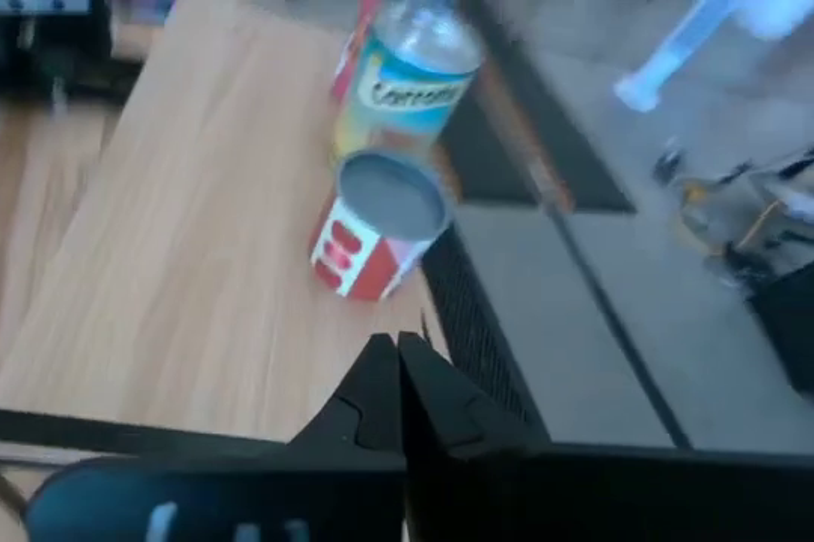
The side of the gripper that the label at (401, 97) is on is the right.
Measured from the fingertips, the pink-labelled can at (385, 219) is 13 cm away.
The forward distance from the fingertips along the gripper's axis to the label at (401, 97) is 20 cm.
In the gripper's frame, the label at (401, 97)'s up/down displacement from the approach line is 5 cm up.
